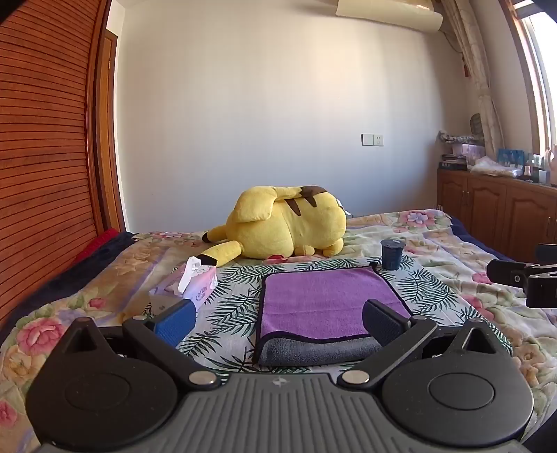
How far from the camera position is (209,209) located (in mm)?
1815

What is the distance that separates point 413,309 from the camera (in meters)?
0.45

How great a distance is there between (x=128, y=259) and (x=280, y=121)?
4.462 feet

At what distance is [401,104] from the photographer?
160.4 cm

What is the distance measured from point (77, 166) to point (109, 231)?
0.28 metres

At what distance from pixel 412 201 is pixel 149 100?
7.050 ft

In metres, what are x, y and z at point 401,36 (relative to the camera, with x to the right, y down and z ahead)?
(0.955, -1.640, 1.411)

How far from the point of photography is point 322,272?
24.97 inches

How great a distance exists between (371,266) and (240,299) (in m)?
0.35

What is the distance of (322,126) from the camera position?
166.1cm

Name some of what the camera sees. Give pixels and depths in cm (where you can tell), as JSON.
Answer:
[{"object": "yellow plush toy", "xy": [285, 227], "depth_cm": 79.0}, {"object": "dark blue cup", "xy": [392, 254], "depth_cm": 61.2}, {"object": "wooden wardrobe", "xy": [45, 157]}, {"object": "tissue box", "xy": [198, 289], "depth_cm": 49.4}, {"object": "grey underside", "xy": [313, 352], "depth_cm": 34.4}, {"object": "purple towel", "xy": [320, 300], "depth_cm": 50.7}]

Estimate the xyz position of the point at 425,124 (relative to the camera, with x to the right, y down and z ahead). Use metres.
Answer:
(1.118, -0.905, 1.642)

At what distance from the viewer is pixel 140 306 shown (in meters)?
0.52

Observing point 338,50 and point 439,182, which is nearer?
point 338,50

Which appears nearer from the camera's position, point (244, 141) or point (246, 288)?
point (246, 288)

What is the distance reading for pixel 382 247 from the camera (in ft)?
2.06

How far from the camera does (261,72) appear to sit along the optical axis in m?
1.53

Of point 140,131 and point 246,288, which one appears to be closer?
point 246,288
